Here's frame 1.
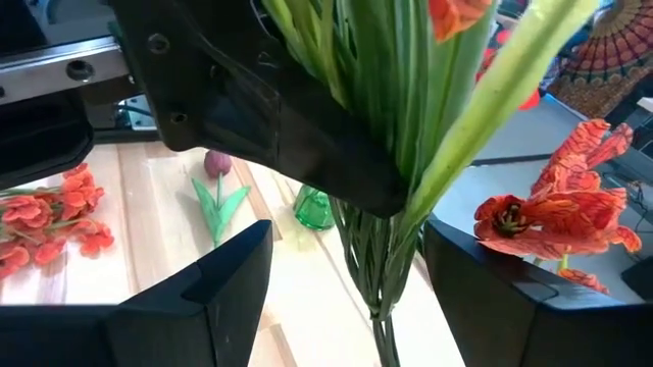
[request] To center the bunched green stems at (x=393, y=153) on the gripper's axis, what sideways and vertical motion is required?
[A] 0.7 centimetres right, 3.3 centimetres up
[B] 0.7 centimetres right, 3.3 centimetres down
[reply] A
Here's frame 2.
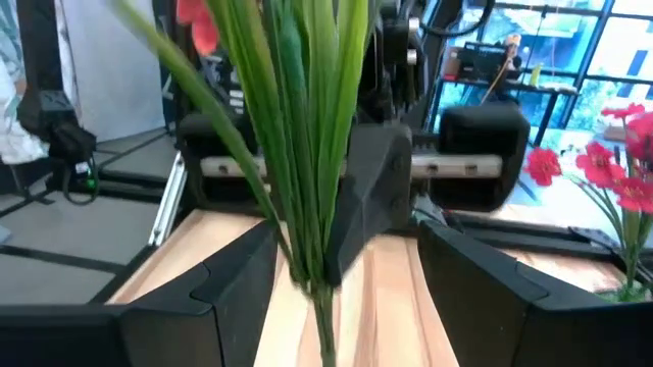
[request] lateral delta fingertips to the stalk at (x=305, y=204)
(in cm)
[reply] 1.7 centimetres left.
